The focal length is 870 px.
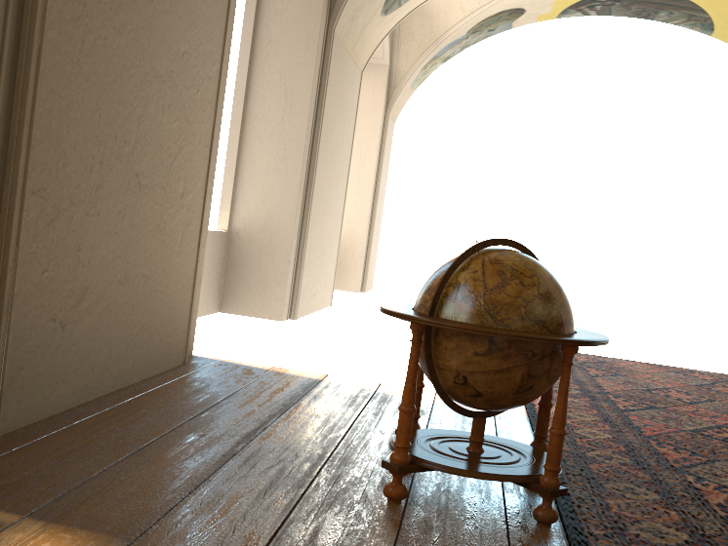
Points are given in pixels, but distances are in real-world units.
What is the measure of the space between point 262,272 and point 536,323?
8081 millimetres

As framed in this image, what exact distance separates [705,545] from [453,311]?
68.8 inches

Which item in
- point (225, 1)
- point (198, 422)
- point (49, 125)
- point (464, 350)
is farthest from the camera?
point (225, 1)

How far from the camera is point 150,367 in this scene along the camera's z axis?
699 cm

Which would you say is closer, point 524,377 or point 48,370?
point 524,377

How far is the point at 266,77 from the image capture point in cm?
1205

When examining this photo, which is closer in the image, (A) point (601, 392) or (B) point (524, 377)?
(B) point (524, 377)

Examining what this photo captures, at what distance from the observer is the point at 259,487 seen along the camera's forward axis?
14.7 ft

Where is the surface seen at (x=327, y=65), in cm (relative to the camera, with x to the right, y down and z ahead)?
(-51, -294, 1236)

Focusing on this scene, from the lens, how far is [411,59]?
19666 mm

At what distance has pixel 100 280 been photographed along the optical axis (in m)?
5.83

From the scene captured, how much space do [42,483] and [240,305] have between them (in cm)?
807

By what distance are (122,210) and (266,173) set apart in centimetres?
614

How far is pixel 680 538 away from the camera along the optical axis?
4.36 meters

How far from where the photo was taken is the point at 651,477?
5598mm

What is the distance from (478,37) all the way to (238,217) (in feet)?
36.1

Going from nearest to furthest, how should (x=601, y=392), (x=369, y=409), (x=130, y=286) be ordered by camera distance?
(x=130, y=286) < (x=369, y=409) < (x=601, y=392)

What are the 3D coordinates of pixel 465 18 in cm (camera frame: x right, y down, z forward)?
(223, -556, 1884)

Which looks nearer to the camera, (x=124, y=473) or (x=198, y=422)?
(x=124, y=473)

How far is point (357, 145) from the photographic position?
65.1ft

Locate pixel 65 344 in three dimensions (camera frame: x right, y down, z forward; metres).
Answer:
(-1.84, 0.44, 5.47)

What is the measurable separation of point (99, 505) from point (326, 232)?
33.9 ft

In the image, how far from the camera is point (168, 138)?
669 centimetres
